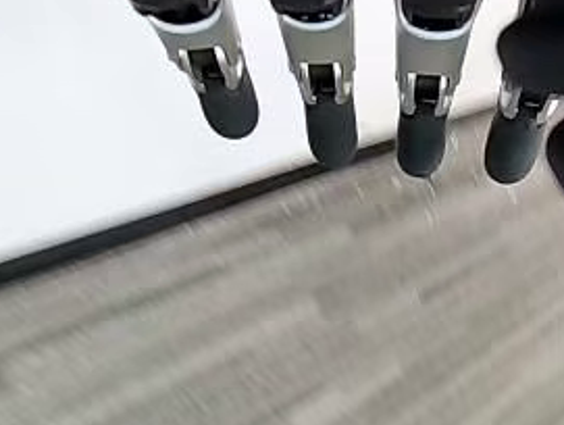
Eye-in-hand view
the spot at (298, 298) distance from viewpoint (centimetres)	70.3
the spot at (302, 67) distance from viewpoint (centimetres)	16.6
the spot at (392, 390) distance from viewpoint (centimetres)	71.6
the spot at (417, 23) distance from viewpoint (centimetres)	14.1
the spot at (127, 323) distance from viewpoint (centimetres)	61.8
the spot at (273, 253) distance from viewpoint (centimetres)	71.0
